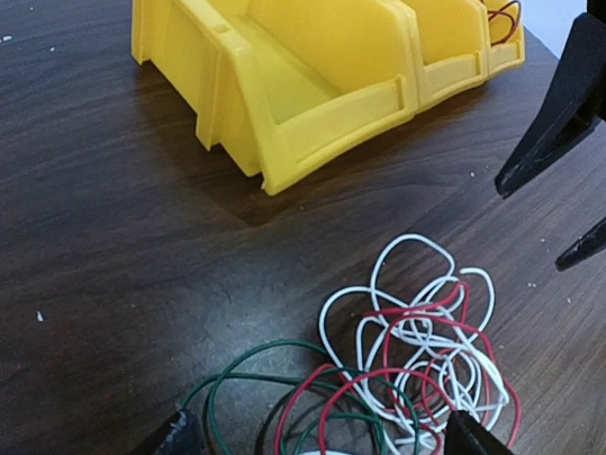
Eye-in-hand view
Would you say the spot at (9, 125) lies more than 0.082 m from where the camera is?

Yes.

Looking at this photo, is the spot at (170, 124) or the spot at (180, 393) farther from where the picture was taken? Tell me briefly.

The spot at (170, 124) is the more distant one.

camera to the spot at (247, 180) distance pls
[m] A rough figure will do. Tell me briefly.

Approximately 0.20 m.

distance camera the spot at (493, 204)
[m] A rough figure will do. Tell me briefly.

That's 0.25 m.

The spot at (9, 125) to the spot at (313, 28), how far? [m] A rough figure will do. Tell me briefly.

About 0.21 m.

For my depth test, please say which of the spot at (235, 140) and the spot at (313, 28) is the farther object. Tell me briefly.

Looks like the spot at (313, 28).

